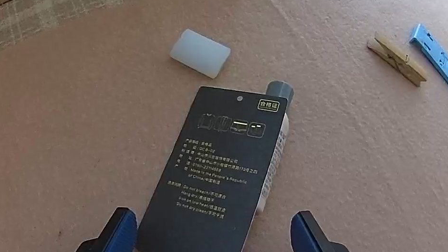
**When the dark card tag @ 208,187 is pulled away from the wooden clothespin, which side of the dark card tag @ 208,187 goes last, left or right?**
Right

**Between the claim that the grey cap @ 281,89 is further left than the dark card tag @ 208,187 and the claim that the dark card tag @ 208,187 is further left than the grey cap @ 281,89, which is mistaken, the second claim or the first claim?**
The first claim

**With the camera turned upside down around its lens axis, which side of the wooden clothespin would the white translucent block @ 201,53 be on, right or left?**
Right

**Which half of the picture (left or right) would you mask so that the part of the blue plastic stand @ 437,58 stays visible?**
Left

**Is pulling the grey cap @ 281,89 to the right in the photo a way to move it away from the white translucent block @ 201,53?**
Yes

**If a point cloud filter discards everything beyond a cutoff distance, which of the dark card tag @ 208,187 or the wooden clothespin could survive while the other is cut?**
The dark card tag

